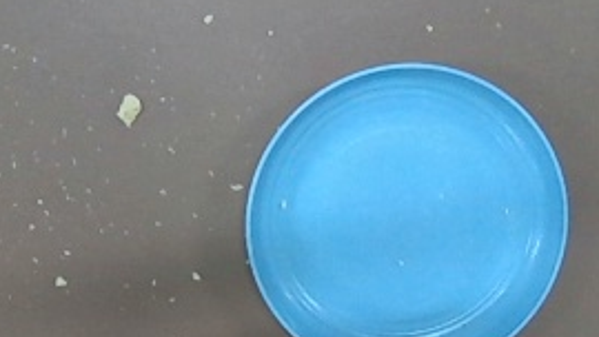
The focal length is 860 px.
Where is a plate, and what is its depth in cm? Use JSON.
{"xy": [407, 207], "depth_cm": 54.6}
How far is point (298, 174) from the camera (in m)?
0.54
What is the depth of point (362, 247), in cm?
55.0
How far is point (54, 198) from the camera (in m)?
0.56
